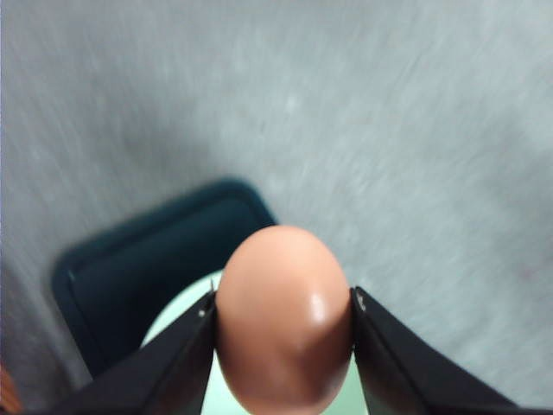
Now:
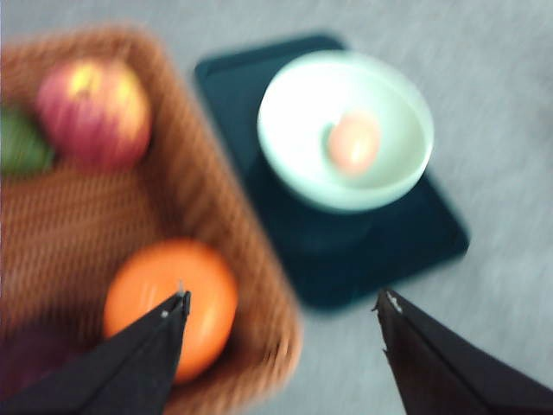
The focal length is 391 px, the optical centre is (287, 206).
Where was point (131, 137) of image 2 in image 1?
out of view
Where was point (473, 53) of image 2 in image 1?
[412, 172]
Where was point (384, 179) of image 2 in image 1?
out of view
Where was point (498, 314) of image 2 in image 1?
out of view
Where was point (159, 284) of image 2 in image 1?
out of view
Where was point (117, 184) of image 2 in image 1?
out of view
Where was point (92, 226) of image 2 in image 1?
out of view
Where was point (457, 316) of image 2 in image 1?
out of view
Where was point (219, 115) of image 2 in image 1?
[87, 348]
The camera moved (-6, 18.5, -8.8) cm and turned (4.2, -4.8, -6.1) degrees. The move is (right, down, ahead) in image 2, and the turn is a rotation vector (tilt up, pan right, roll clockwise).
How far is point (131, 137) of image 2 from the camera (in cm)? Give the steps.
Match in image 1: out of view, so can't triangulate
Depth by eye ≈ 27.6 cm
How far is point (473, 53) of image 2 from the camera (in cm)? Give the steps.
Match in image 1: (412, 172)
Lens distortion: small
With the camera's turn undone = (412, 172) rotated by (-4.2, 4.8, 6.1) degrees = (450, 216)
Parallax in y = 216 − 53 = 163 px
Pixels from centre = 216 − 206 = 10 px
Depth = (focal length × move down − pixels from centre × move ahead) / parallax = (391 × 18.5 − 10 × (-8.8)) / 163 = (7233.5 − (-88)) / 163 = 7321.5 / 163 = 44.9 cm
